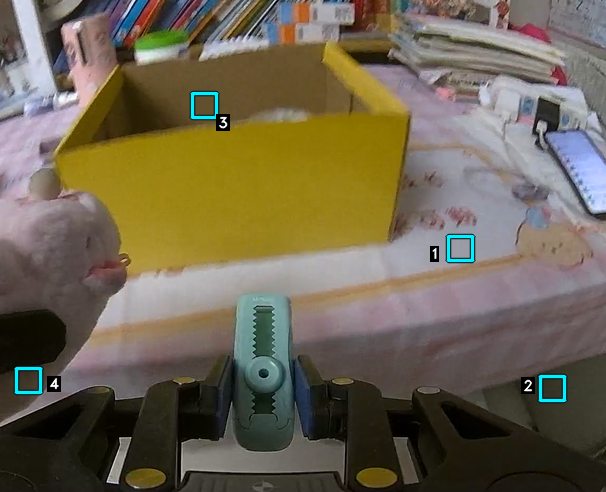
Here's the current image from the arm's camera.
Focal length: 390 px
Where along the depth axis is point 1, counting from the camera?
33.3 cm from the camera.
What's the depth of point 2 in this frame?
84.3 cm or so.
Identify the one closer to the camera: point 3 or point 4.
It looks like point 4 is nearer.
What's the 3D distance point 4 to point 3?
Looks like 39.0 cm.
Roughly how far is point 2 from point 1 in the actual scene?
Estimated: 82.1 cm.
